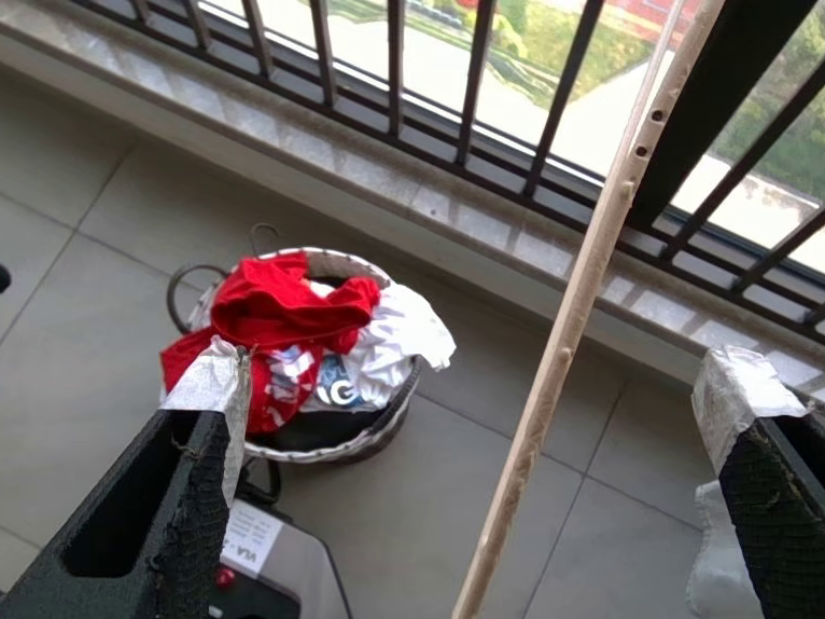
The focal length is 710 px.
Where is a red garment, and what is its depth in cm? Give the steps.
Pixel: (270, 316)
Opposite edges: (218, 290), (317, 375)
Size in the image = √((317 − 218)² + (375 − 290)²) = 130 px
Real size ≈ 19.6 cm
Depth = focal length × real size ÷ size in the image = 710 × 19.6 ÷ 130 = 107.0 cm
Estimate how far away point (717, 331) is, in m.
1.20
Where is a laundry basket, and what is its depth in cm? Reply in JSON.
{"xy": [337, 438], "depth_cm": 111.1}
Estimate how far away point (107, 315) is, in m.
1.50
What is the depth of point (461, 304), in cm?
147.5
